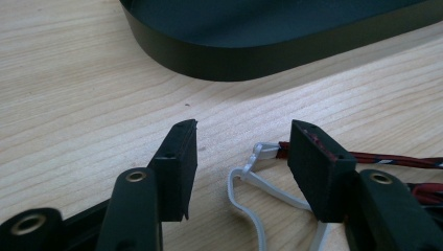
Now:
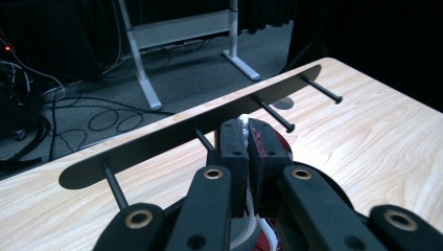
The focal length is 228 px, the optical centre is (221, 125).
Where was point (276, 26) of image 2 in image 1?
out of view
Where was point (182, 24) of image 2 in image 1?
out of view
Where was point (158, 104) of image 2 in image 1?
out of view
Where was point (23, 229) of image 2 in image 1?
out of view
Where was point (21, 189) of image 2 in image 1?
out of view
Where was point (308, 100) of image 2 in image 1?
out of view
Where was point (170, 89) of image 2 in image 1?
out of view
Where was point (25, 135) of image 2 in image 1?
out of view
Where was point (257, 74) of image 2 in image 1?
out of view
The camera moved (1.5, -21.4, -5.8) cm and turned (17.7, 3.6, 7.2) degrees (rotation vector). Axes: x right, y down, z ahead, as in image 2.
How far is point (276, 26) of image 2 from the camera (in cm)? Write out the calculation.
In image 1: out of view, so can't triangulate
Depth by eye ≈ 242.5 cm
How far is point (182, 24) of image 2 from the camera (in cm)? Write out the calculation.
In image 1: out of view, so can't triangulate
Depth by eye ≈ 154.6 cm
